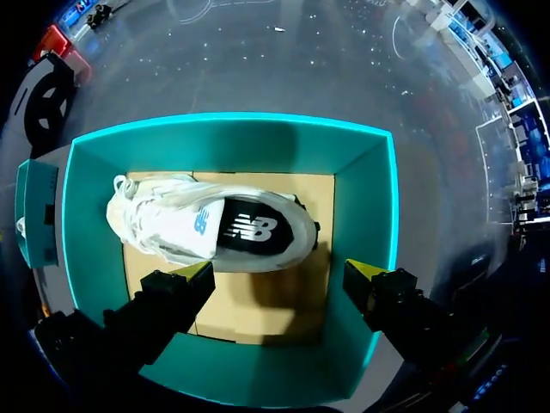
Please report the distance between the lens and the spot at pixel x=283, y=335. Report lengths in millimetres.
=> Looks like 231 mm.
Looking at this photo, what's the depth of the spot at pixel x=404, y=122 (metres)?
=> I'd say 0.293 m.
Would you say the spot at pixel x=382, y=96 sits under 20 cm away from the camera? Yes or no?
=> no
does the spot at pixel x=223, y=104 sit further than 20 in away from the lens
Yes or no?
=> no
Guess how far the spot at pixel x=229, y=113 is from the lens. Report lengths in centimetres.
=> The camera is 12.4 cm from the spot at pixel x=229, y=113.
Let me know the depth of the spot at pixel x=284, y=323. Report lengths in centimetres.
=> I'd estimate 23.4 cm.
